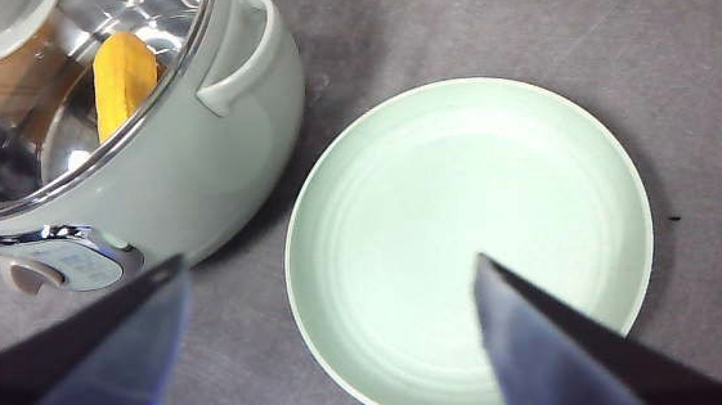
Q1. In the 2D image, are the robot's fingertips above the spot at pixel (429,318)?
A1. Yes.

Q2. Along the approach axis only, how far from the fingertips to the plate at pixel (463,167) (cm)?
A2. The plate at pixel (463,167) is 21.4 cm ahead.

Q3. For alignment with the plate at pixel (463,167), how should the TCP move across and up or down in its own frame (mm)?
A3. Move the gripper 82 mm to the right and 63 mm down.

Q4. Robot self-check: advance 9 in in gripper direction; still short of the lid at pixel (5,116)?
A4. yes

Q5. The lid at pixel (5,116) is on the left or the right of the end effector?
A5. I'd say left.

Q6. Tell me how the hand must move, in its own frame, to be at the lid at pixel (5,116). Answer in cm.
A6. The hand-frame displacement from the fingertips to the lid at pixel (5,116) is 23.9 cm to the left, 5.5 cm down and 29.5 cm forward.

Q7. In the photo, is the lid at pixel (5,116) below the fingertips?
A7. No.

